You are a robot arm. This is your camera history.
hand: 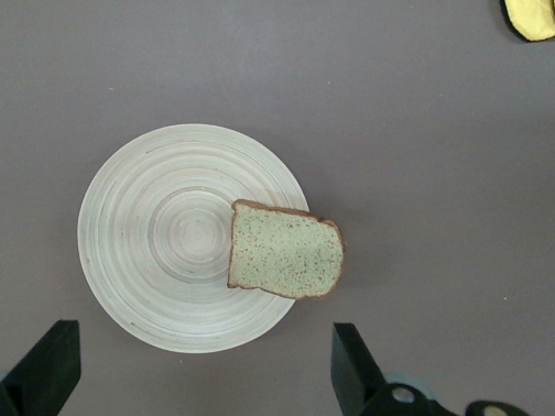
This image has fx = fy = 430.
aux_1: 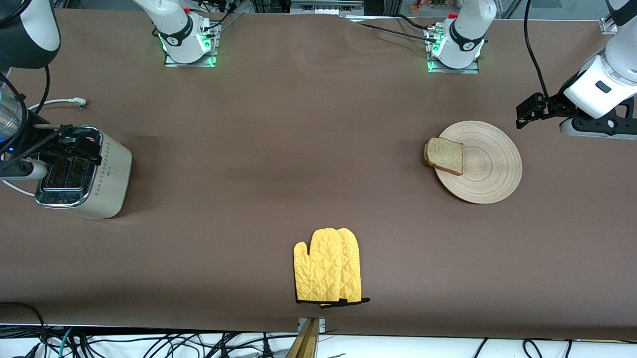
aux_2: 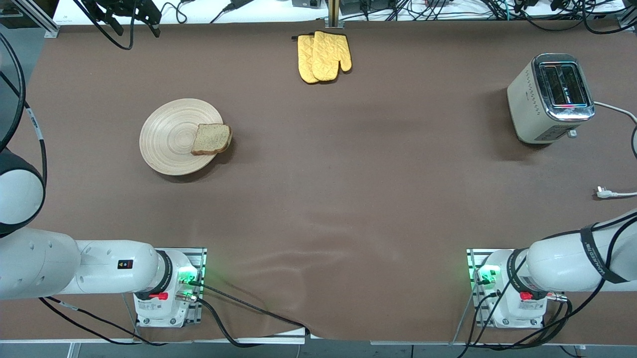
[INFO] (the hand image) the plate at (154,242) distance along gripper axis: 15.7 inches
